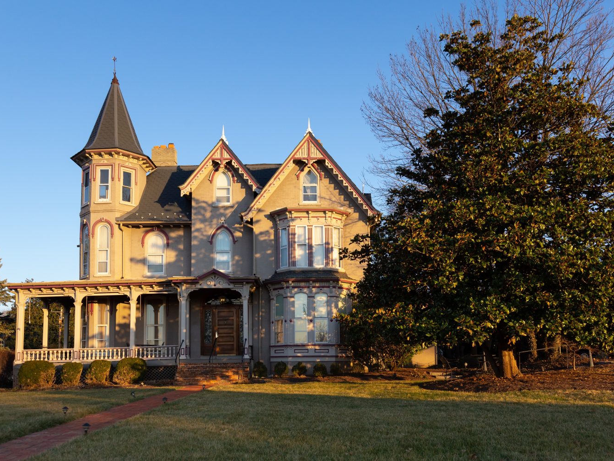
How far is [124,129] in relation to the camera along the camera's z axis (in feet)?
103

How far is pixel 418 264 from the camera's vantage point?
58.9 feet

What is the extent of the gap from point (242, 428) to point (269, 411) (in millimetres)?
2617

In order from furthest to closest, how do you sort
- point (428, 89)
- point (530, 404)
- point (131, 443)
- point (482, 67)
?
point (428, 89) > point (482, 67) > point (530, 404) > point (131, 443)

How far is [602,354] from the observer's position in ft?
90.9

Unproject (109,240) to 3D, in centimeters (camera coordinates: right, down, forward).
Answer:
(-951, 48, 2959)

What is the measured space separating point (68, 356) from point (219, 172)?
10.9 m

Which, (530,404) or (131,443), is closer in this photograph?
(131,443)

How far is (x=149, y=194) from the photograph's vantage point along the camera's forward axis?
31.5 m

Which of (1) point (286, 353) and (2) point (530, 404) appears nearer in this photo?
(2) point (530, 404)

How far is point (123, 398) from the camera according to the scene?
18810mm

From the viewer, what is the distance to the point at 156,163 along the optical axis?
1356 inches

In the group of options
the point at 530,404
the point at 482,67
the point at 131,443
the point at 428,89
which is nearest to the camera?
the point at 131,443

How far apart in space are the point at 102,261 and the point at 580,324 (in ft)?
70.9

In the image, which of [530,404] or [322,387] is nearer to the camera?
[530,404]

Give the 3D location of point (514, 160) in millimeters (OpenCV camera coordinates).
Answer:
(6284, -2125, 18715)

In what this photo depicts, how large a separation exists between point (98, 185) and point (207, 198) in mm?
5401

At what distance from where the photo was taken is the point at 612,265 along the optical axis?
16.2 metres

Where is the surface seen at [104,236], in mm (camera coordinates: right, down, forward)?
(-9805, 302, 29684)

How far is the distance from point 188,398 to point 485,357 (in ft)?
40.9

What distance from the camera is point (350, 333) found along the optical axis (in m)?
24.6

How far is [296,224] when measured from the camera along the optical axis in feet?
92.9

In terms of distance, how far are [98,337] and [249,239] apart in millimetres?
8540
